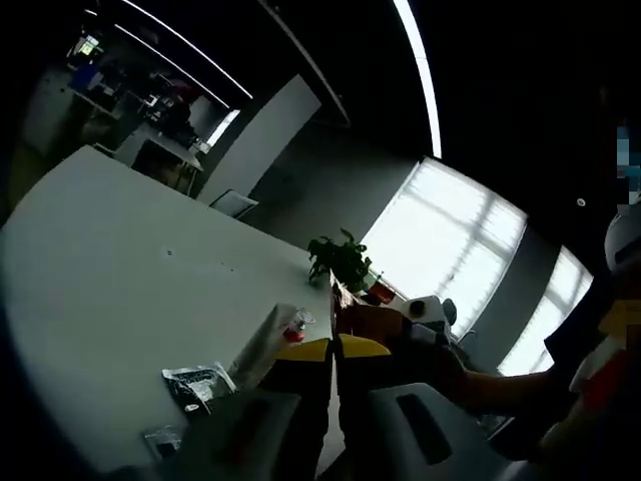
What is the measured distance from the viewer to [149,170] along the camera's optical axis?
2.358 m

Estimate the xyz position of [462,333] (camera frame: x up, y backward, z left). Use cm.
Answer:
(-108.1, -188.5, -158.0)

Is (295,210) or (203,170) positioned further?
(295,210)

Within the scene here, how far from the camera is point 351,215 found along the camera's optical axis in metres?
2.886

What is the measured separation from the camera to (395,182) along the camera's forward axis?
275.3cm

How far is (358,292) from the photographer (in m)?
1.251

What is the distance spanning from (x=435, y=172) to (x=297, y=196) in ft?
6.964

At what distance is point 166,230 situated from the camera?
532 millimetres

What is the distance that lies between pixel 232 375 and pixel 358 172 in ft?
10.073

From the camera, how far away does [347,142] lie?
3280 mm

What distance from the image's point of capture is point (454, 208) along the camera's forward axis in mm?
2327

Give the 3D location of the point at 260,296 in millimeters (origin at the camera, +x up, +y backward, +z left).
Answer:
(-182, -641, 206)

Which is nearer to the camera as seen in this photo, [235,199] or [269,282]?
[269,282]

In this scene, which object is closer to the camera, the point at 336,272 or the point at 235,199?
the point at 336,272

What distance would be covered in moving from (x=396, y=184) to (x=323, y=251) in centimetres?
205.4

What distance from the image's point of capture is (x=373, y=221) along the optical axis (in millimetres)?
2732

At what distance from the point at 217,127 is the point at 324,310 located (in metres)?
6.106
